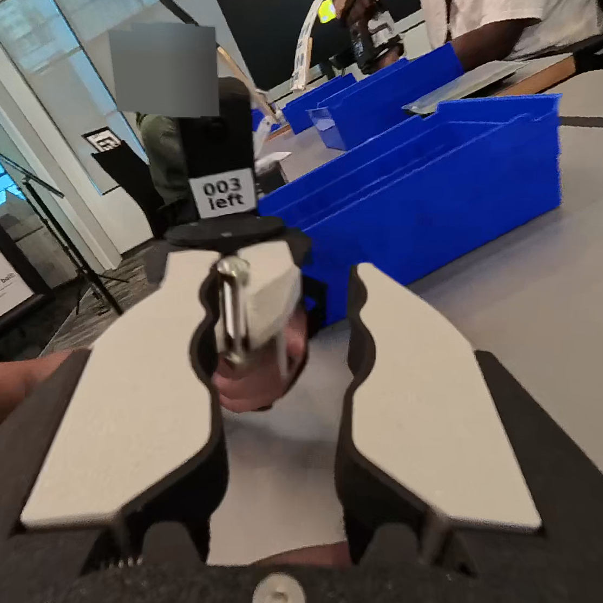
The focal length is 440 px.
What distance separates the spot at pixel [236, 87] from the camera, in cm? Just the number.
24.1
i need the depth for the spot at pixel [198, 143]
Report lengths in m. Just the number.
0.253
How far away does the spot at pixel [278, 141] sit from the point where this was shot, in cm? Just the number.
171.7
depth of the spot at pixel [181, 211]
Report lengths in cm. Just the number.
232.3
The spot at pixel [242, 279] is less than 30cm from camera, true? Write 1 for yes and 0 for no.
1
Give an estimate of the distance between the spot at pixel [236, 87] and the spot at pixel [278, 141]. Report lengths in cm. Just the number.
156.6
